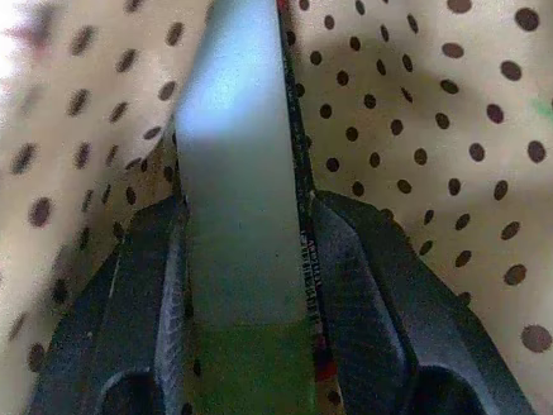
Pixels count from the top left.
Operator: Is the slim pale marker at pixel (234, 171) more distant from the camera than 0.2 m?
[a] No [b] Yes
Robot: a
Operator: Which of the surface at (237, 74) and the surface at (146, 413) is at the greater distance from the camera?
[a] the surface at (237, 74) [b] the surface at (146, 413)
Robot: a
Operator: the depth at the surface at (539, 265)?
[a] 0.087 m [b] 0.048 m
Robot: a
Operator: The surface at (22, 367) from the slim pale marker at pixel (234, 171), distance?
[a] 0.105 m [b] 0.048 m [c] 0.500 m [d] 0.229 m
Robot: b
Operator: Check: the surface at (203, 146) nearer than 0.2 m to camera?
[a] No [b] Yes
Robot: b
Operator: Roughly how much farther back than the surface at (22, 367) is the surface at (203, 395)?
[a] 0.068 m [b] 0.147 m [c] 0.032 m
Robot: c
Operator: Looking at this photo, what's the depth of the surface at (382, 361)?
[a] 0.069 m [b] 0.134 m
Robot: a
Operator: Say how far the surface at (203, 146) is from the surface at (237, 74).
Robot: 0.015 m.
